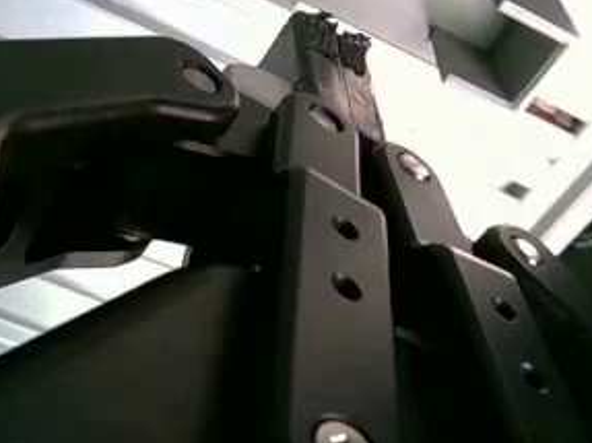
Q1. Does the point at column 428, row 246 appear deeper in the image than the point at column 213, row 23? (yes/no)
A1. no

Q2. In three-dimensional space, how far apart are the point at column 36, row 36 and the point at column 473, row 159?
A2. approx. 19.9 cm

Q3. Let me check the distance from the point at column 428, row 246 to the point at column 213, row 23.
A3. approx. 24.0 cm

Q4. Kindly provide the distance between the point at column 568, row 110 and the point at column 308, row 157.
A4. approx. 27.3 cm

